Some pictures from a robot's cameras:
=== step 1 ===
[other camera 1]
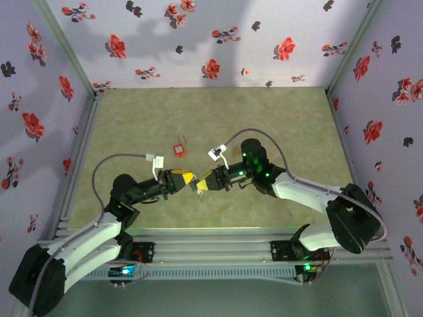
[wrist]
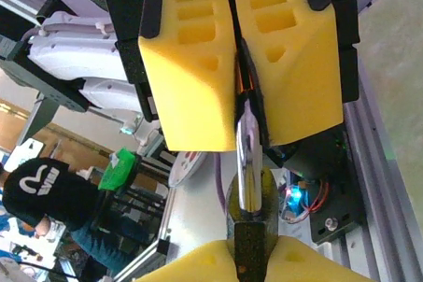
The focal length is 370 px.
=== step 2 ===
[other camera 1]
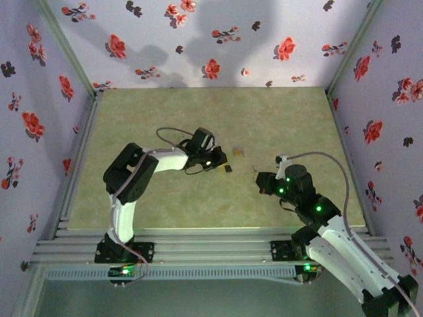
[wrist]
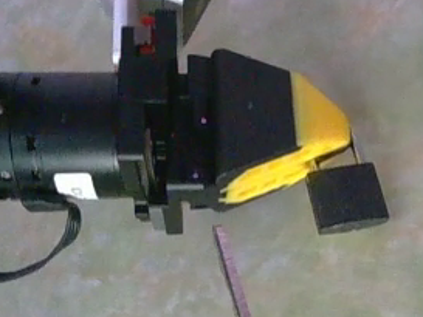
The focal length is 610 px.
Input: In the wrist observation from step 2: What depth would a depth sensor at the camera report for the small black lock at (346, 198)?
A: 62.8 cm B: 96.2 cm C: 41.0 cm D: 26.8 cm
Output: D
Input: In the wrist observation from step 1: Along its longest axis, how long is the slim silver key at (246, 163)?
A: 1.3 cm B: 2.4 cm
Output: B
